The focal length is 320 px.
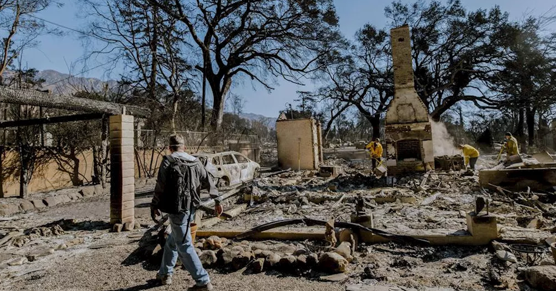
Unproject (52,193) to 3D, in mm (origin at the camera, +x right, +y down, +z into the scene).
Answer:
(-7520, 1582, 11754)

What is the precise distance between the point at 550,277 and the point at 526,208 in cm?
490

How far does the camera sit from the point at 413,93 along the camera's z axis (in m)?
14.5

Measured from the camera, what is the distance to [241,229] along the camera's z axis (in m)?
5.78

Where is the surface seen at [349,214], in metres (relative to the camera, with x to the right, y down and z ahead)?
(1.61, 1.55, 7.22)

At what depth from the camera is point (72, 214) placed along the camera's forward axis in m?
9.23

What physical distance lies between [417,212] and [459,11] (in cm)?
2531

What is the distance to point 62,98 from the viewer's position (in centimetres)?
629

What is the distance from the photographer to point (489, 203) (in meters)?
7.70

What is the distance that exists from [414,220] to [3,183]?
1251 centimetres

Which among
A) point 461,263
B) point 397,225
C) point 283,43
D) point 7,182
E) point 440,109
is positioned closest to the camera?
point 461,263

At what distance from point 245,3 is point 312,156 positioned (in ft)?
37.5

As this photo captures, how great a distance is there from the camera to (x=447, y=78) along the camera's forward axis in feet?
88.9

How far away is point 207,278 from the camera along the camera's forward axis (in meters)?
3.77

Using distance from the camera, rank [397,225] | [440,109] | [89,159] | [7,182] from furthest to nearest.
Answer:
[440,109] → [89,159] → [7,182] → [397,225]

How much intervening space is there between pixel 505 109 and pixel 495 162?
11.2m

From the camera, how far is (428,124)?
45.3 feet

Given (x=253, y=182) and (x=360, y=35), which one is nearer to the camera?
(x=253, y=182)

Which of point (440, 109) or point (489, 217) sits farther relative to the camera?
point (440, 109)

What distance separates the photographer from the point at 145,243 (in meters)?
5.42

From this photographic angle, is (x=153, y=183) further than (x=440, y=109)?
No

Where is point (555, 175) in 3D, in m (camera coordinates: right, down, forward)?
(8.07, 0.89, 8.78)

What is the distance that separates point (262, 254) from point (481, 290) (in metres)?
2.66
